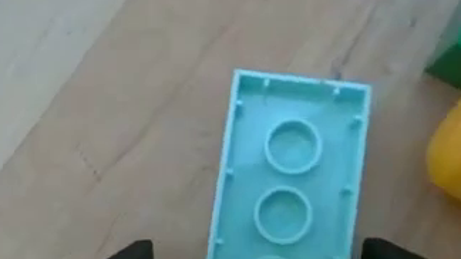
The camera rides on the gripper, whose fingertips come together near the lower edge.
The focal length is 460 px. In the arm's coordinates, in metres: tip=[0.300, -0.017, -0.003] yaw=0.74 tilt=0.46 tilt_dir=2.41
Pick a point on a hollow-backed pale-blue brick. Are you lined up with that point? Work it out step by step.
Hollow-backed pale-blue brick: at (283, 221)
Where the gripper would land: (254, 254)
Offset right in the picture ≈ 0.007 m
Offset up in the picture ≈ 0.008 m
Picture right, in the arm's axes = (cos(yaw), sin(yaw)) = (cos(0.74), sin(0.74)) = (0.738, 0.674)
Picture up, in the arm's axes = (-sin(yaw), cos(yaw)) = (-0.674, 0.738)
Move = offset right · picture right + offset up · picture up = 0.007 · (0.738, 0.674) + 0.008 · (-0.674, 0.738) = (0.000, 0.011) m
Target = tip + move = (0.300, -0.017) + (0.000, 0.011) = (0.300, -0.006) m
Distance to move = √(0.000² + 0.011²) = 0.011 m
Lined up (within 0.02 m)? 0.011 < 0.02, so yes
